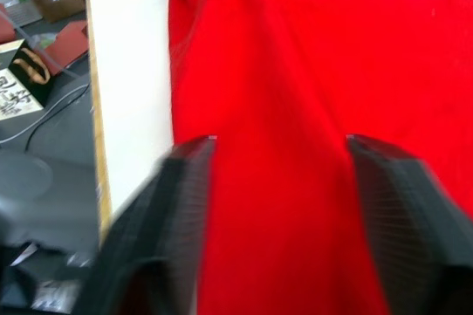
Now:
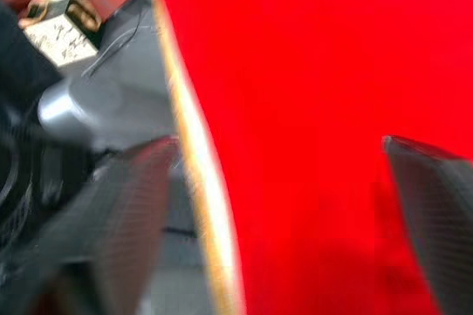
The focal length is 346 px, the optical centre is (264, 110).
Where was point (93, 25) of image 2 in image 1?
[41, 79]
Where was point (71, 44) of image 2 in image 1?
[14, 99]
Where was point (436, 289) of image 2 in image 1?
on the gripper
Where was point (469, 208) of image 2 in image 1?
on the gripper
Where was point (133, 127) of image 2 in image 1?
[64, 212]
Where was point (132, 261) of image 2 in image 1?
on the gripper
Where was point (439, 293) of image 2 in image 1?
on the gripper
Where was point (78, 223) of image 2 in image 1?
on the gripper
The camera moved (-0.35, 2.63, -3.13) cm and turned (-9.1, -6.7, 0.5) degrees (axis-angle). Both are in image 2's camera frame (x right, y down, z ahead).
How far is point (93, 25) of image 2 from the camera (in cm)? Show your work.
Same point in image 1: (41, 79)
Lens distortion: small
Corrected for the turn = (41, 79) rotated by (9.1, 6.7, -0.5) degrees = (89, 28)
Shift in x = 89 − 93 = -4 px, too small to triangulate
Depth by eye ≈ 138.1 cm
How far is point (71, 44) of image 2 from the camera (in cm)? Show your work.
Same point in image 1: (14, 99)
Lens distortion: small
Corrected for the turn = (14, 99) rotated by (9.1, 6.7, -0.5) degrees = (67, 48)
Shift in x = 67 − 71 = -4 px, too small to triangulate
Depth by eye ≈ 133.8 cm
